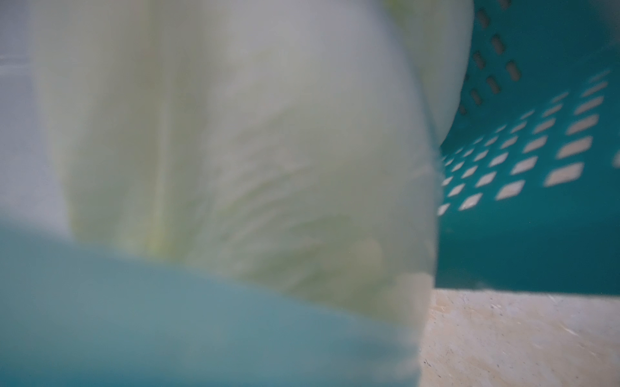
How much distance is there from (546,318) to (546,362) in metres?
0.033

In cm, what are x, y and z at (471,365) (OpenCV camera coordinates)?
(14.7, 13.4, 19.2)

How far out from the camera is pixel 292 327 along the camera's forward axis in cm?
8.4

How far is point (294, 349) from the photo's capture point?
8.1 centimetres

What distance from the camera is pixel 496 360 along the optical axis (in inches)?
6.72

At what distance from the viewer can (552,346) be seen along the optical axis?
0.134 meters

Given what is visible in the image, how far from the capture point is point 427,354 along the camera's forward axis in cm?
23.6

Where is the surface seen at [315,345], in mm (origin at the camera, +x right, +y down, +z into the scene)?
(4, 49, 81)

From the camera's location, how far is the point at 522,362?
15.4 centimetres

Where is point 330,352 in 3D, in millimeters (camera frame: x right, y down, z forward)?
(9, 52, 82)

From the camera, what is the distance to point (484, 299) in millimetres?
162

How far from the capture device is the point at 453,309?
0.188 meters

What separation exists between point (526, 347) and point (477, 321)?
0.028m

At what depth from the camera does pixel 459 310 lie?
0.600 ft
